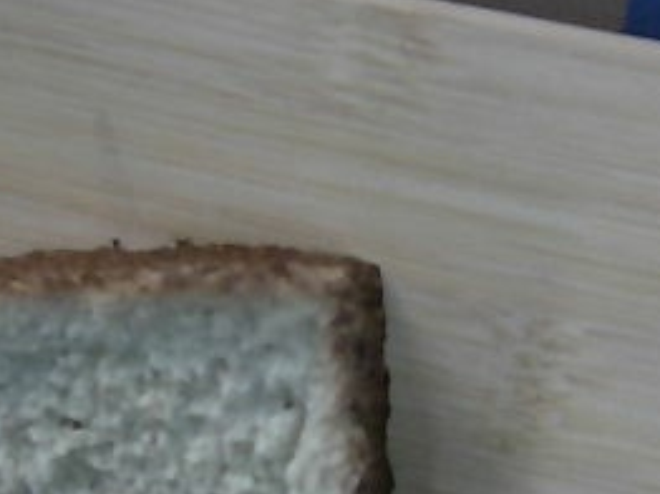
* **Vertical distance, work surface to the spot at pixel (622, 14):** 0mm
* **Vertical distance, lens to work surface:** 165mm
